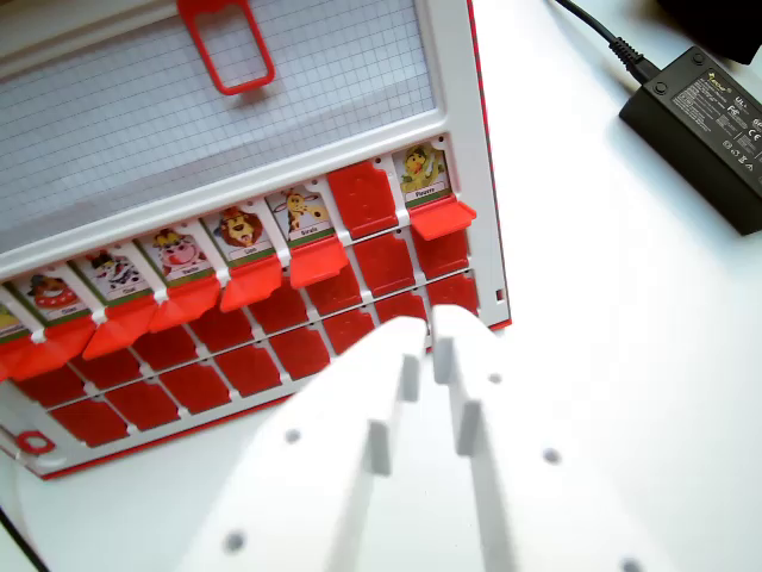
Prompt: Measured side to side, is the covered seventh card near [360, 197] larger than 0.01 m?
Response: yes

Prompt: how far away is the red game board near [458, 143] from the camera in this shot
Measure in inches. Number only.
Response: 7.4

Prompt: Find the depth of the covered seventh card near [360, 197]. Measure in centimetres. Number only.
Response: 19.3

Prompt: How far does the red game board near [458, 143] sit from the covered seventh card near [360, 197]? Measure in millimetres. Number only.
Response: 51

